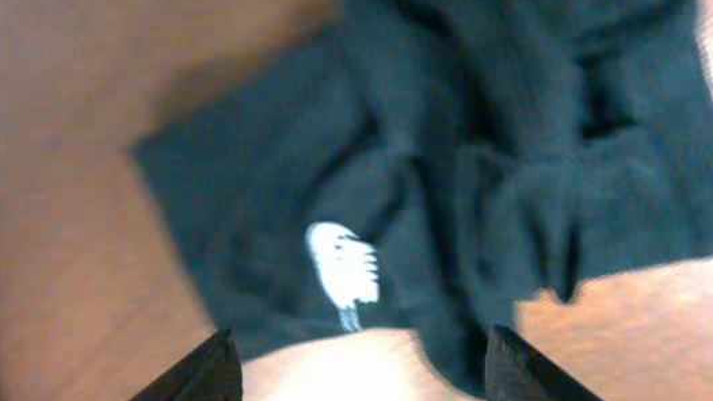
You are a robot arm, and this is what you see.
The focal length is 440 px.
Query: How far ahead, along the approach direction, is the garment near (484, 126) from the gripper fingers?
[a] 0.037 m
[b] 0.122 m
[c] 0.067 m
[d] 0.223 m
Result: [b]
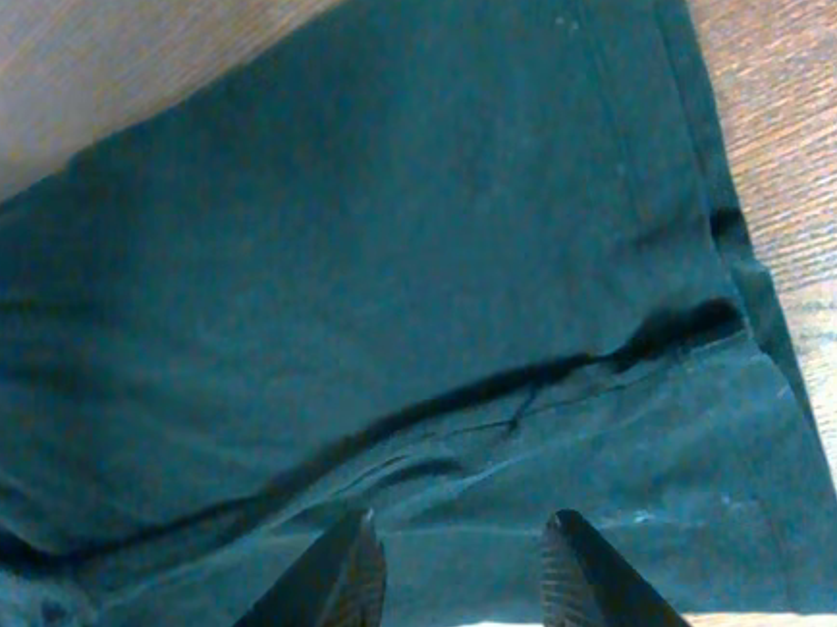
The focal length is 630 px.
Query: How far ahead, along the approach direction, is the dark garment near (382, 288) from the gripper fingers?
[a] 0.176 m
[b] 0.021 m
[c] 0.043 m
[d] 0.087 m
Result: [a]
